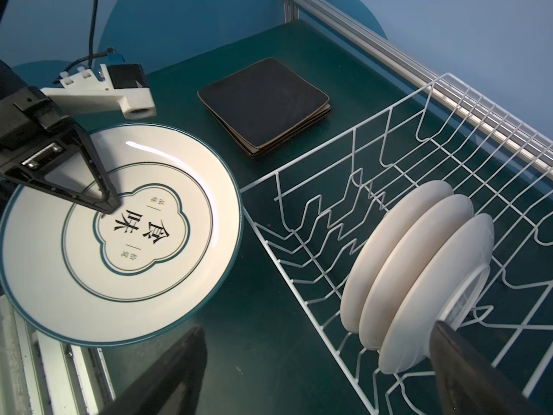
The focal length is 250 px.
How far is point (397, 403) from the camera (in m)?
0.307
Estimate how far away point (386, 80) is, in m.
0.630
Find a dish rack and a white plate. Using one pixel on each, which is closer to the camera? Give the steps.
Dish rack: pixel (456, 149), depth: about 51.4 cm
White plate: pixel (434, 190), depth: about 25.3 cm
Compare the depths: 25.3 < 51.4
Closer to the camera: white plate
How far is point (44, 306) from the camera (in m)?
0.201
